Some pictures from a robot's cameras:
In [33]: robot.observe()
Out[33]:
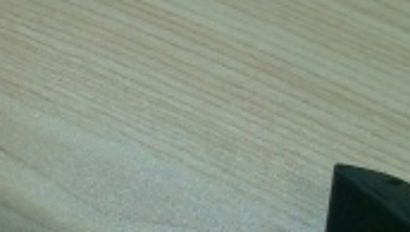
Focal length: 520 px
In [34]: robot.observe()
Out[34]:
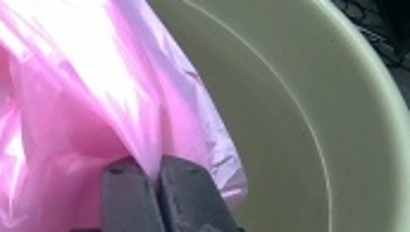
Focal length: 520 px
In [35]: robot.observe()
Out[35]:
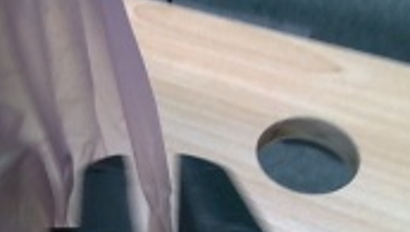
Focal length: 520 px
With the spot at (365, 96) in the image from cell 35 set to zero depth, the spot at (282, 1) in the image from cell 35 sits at 1142 mm.
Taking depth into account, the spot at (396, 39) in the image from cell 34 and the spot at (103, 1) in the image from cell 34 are 1674 mm apart.
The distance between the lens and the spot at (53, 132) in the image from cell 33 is 117 mm.
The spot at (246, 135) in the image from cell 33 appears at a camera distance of 126 mm.
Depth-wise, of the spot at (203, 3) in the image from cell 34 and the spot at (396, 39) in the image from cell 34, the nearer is the spot at (203, 3) in the image from cell 34.
